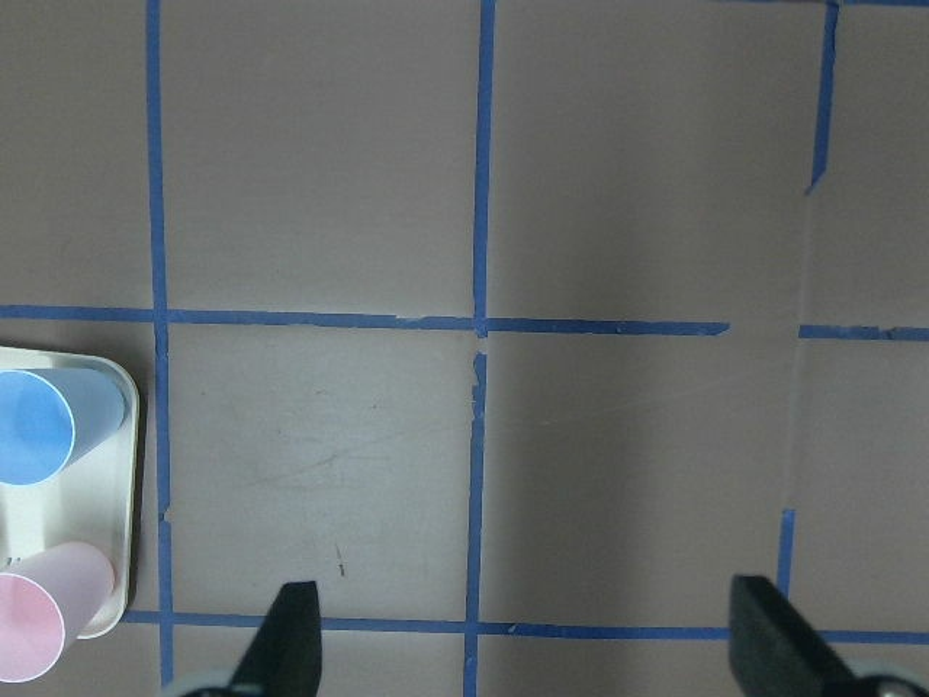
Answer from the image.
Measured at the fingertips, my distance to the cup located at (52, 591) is 42.0 centimetres.
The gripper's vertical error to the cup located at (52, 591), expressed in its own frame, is 13.5 centimetres down.
